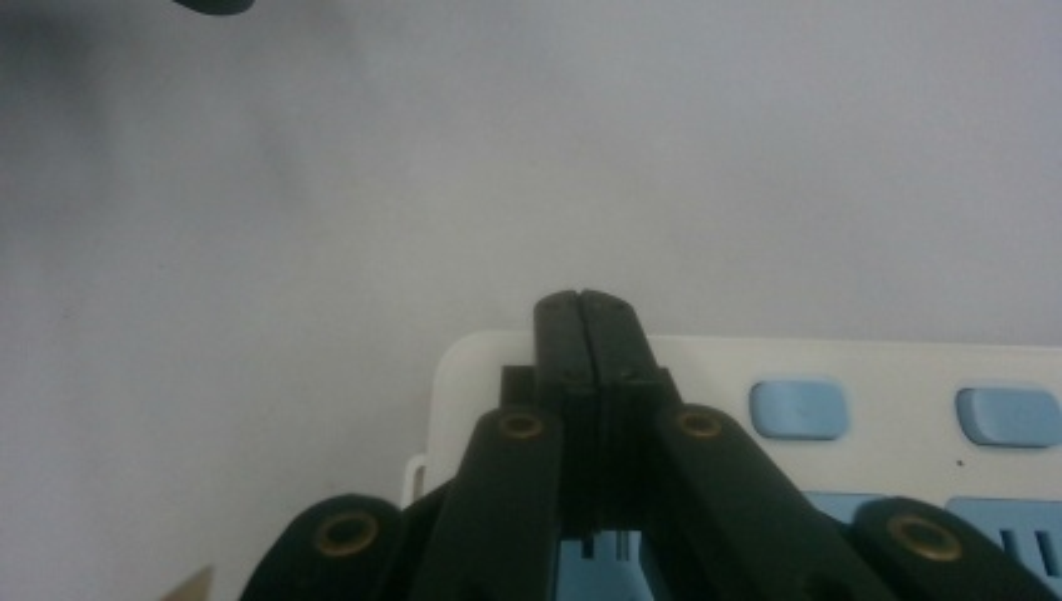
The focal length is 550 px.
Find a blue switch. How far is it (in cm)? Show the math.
Pixel: (1008, 416)
Edge pixels: (1009, 389), (1009, 444)
Apparent span = 444 − 389 = 55 px
True span ≈ 1.1 cm
Depth = focal length × true span / apparent span = 550 × 1.1 / 55 = 11.0 cm
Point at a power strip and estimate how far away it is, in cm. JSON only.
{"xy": [900, 454], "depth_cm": 10.6}
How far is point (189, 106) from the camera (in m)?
0.17
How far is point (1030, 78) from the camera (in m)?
0.17
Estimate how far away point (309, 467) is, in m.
0.13
